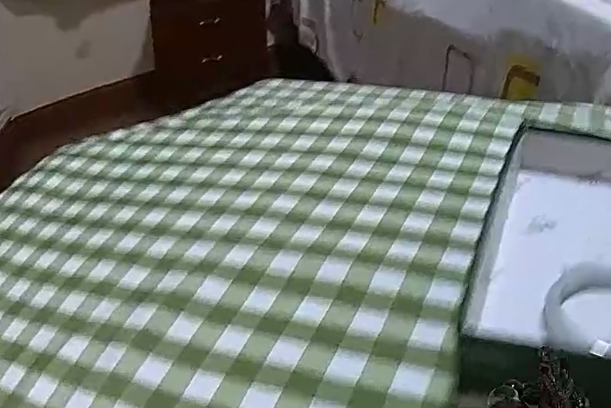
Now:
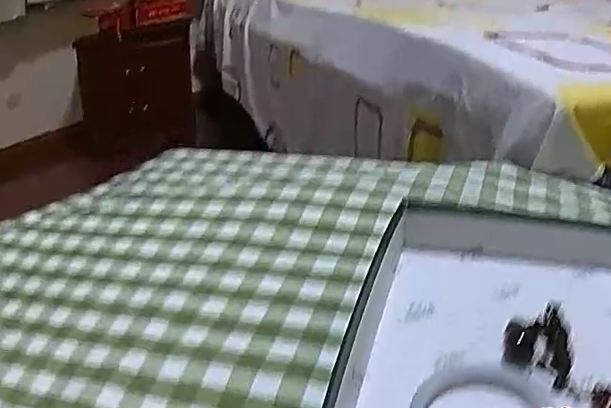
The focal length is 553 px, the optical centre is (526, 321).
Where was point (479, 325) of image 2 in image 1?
[602, 241]
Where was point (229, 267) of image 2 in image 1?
[339, 176]
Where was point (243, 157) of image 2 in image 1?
[340, 87]
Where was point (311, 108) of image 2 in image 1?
[396, 58]
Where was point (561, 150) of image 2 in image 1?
out of view
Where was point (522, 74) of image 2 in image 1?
out of view
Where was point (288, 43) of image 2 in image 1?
out of view
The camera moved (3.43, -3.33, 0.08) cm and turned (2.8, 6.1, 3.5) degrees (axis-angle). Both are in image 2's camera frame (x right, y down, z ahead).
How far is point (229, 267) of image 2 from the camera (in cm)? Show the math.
Same point in image 1: (339, 176)
Lens distortion: too large to triangulate
Depth ≈ 32.0 cm
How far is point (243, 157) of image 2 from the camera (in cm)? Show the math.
Same point in image 1: (340, 87)
Lens distortion: too large to triangulate
Depth ≈ 50.9 cm
